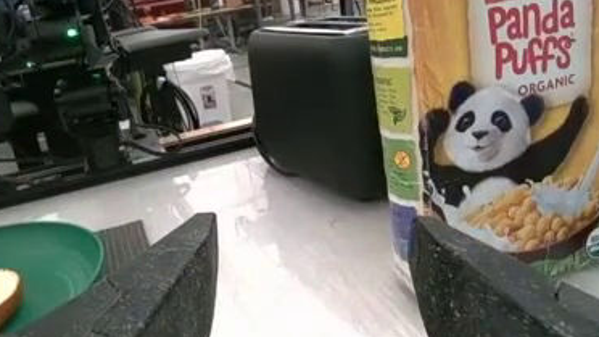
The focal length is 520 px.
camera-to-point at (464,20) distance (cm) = 31.4
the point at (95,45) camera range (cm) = 64.6
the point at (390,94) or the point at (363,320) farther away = point at (363,320)
